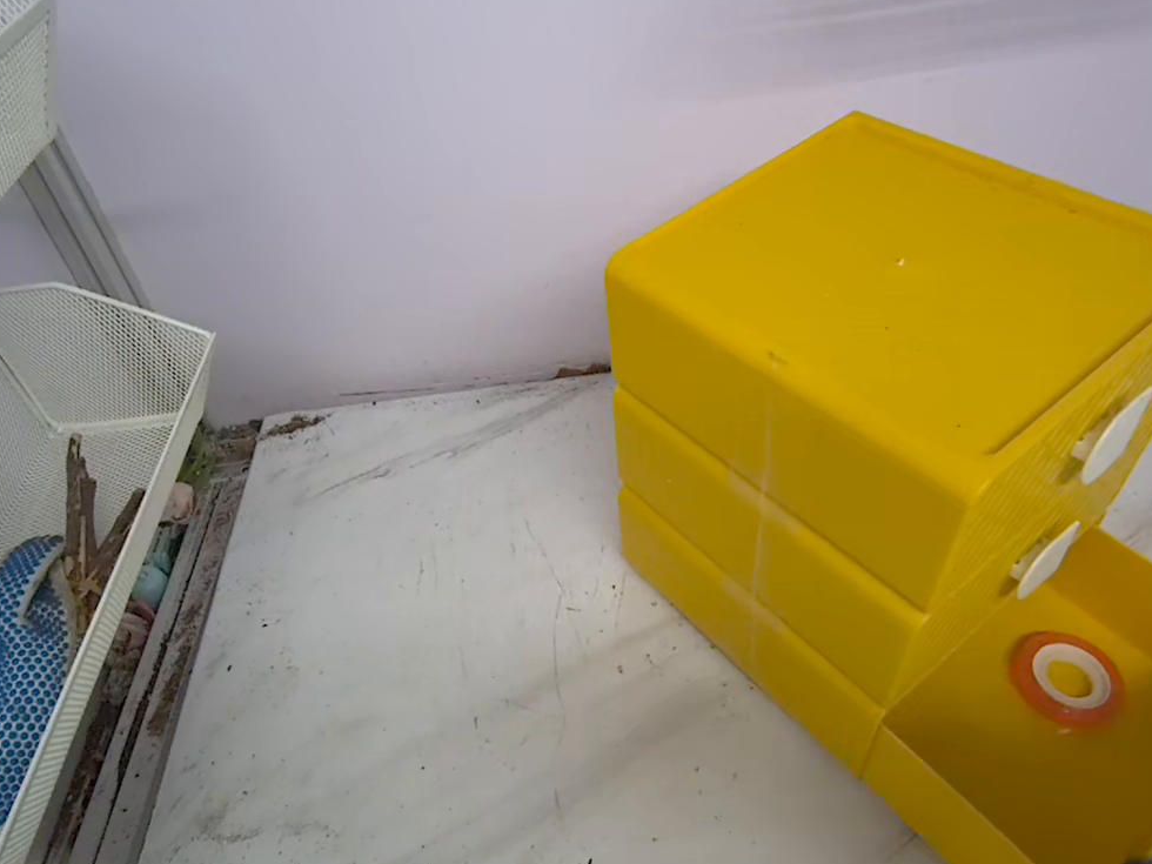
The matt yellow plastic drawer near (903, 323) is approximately 221 millimeters in width.
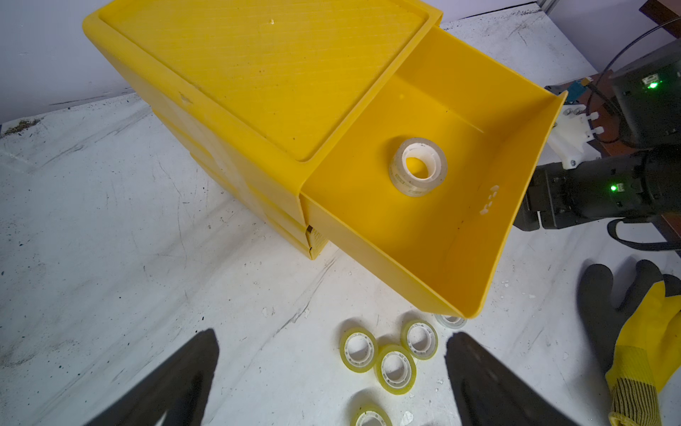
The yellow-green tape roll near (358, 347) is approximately 46 millimeters in width.
